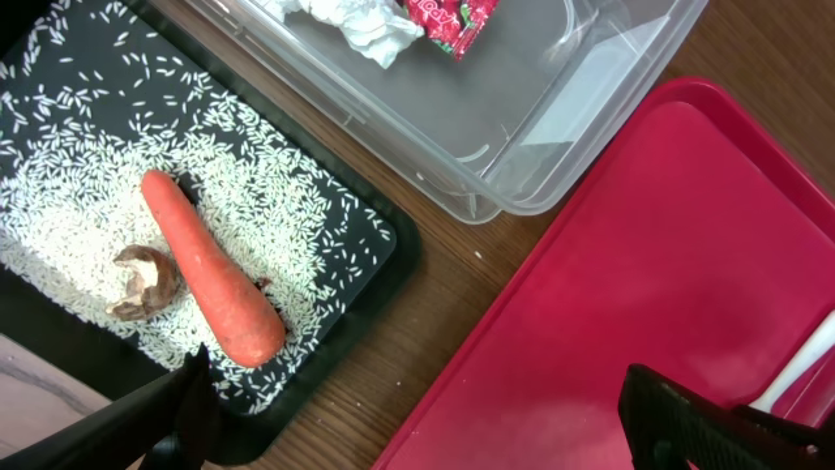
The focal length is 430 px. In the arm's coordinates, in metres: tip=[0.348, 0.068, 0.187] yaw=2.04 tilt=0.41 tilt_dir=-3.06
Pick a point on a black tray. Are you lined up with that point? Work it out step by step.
Black tray: at (380, 255)
Going straight down, the gripper lands at: (369, 264)
Gap right in the picture ≈ 0.007 m
Gap up in the picture ≈ 0.005 m
Picture right, in the arm's axes = (cos(yaw), sin(yaw)) = (cos(2.04), sin(2.04)) = (-0.452, 0.892)
Picture up, in the arm's axes = (-sin(yaw), cos(yaw)) = (-0.892, -0.452)
Move = gap right * picture right + gap up * picture up = 0.007 * (-0.452, 0.892) + 0.005 * (-0.892, -0.452) = (-0.008, 0.004) m
Goal = tip + move = (0.348, 0.068) + (-0.008, 0.004) = (0.340, 0.072) m
Distance to move = sqrt((-0.008)^2 + 0.004^2) = 0.009 m
Lined up (within 0.02 m)? 0.009 < 0.02, so yes
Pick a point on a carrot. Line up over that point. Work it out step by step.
Carrot: at (210, 280)
Going straight down, the gripper lands at: (369, 264)
Gap right in the picture ≈ -0.093 m
Gap up in the picture ≈ -0.004 m
Picture right, in the arm's axes = (cos(yaw), sin(yaw)) = (cos(2.04), sin(2.04)) = (-0.452, 0.892)
Picture up, in the arm's axes = (-sin(yaw), cos(yaw)) = (-0.892, -0.452)
Move = gap right * picture right + gap up * picture up = -0.093 * (-0.452, 0.892) + (-0.004) * (-0.892, -0.452) = (0.046, -0.081) m
Goal = tip + move = (0.348, 0.068) + (0.046, -0.081) = (0.394, -0.013) m
Distance to move = sqrt(0.046^2 + (-0.081)^2) = 0.093 m
Lined up before moving (within 0.02 m)? 0.093 >= 0.02, so no
